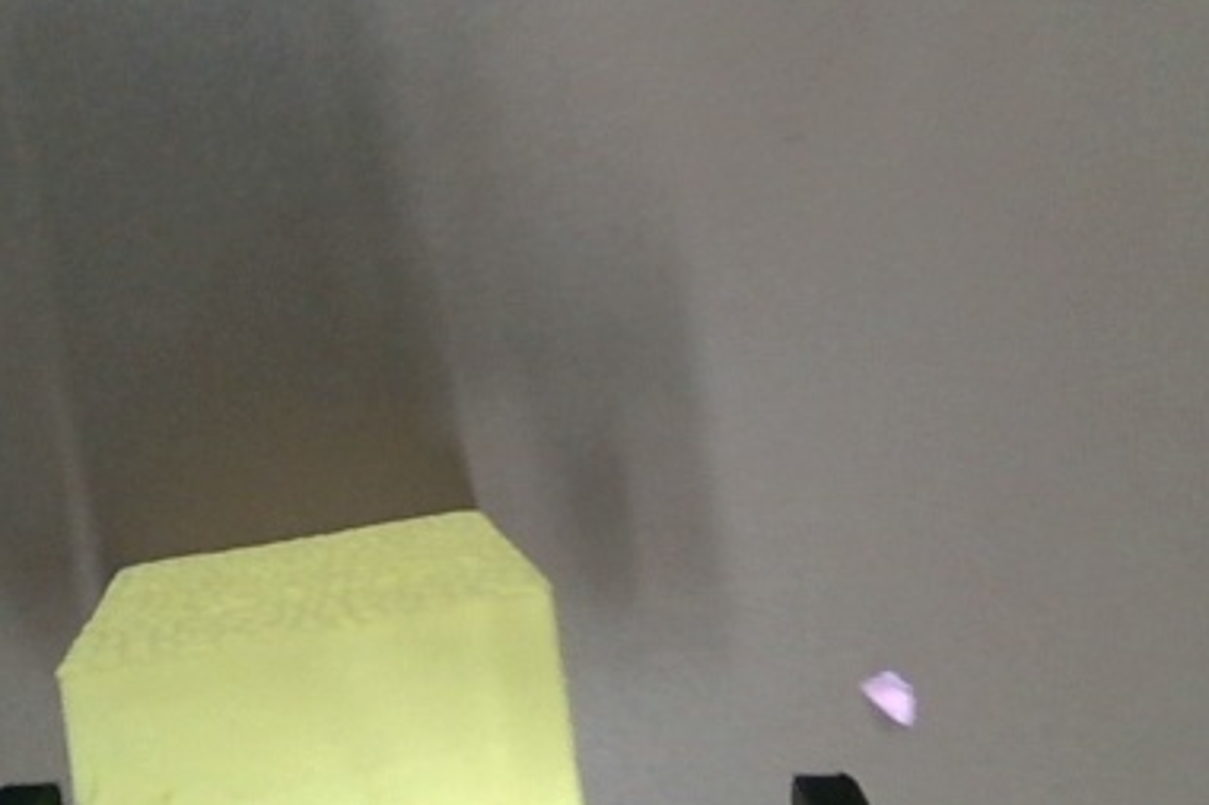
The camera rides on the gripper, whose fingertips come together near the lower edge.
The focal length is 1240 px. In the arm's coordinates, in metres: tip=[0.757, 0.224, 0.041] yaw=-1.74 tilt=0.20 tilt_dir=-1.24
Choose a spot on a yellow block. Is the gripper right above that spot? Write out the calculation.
Yellow block: pixel (319, 730)
Going straight down, the gripper lands at: (432, 793)
Offset right in the image ≈ -0.015 m
Offset up in the image ≈ 0.015 m
Image right, in the arm's axes = (cos(yaw), sin(yaw)) = (cos(-1.74), sin(-1.74)) = (-0.168, -0.986)
Image up, in the arm's axes = (-sin(yaw), cos(yaw)) = (0.986, -0.168)
Move = offset right × image right + offset up × image up = -0.015 × (-0.168, -0.986) + 0.015 × (0.986, -0.168) = (0.017, 0.012) m
Target = tip + move = (0.757, 0.224) + (0.017, 0.012) = (0.774, 0.236) m
Length of the move = √(0.017² + 0.012²) = 0.021 m
Lined up (within 0.02 m)? 0.021 ≥ 0.02, so no
